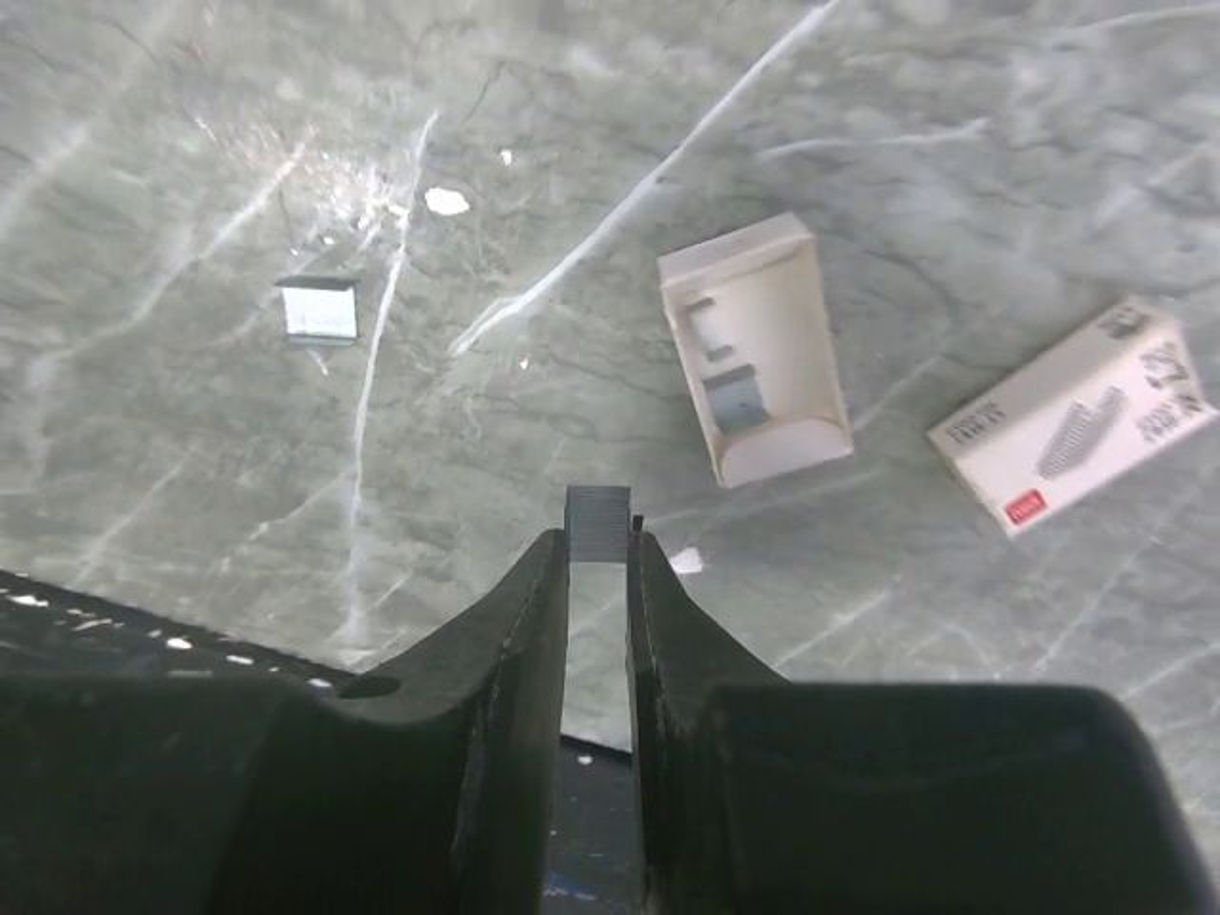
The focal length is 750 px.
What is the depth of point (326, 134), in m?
0.144
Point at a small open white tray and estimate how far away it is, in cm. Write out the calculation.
Location: (753, 351)
Endpoints: (728, 234), (793, 469)
Size in pixels = sqrt((793 - 728)^2 + (469 - 234)^2) = 244 px
Physical size: about 5.5 cm
Distance from the camera = focal length * physical size / size in pixels = 750 * 5.5 / 244 = 16.9 cm
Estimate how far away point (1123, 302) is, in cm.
16.6
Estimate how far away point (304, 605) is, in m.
0.200
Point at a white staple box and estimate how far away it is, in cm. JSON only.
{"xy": [1077, 422], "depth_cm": 16.4}
